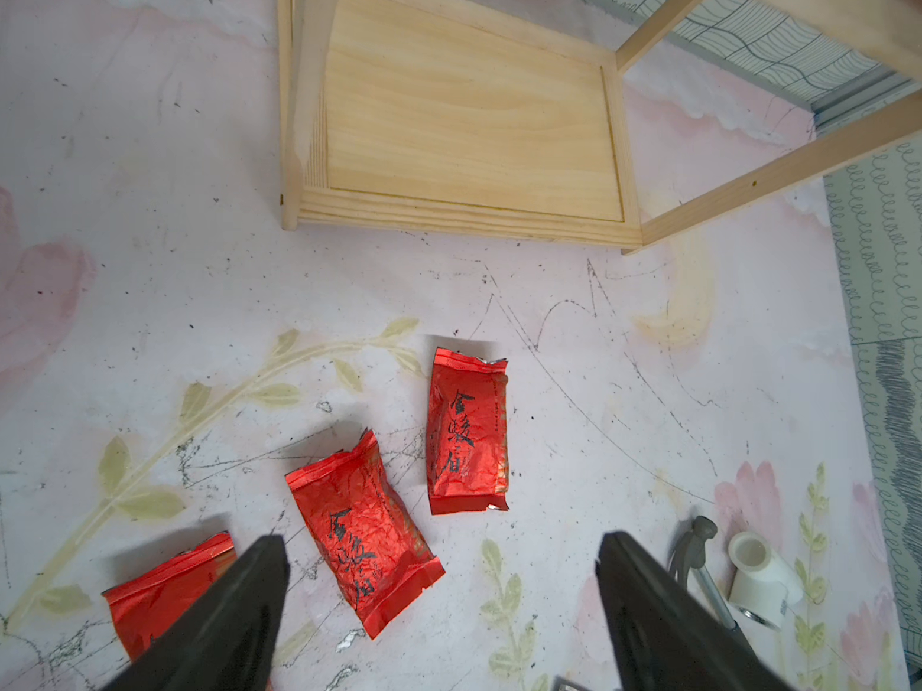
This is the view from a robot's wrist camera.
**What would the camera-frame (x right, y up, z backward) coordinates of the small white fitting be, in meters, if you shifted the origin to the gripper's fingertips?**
(0.280, -0.159, -0.248)

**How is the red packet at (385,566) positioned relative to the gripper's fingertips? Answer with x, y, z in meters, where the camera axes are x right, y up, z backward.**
(-0.033, -0.074, -0.130)

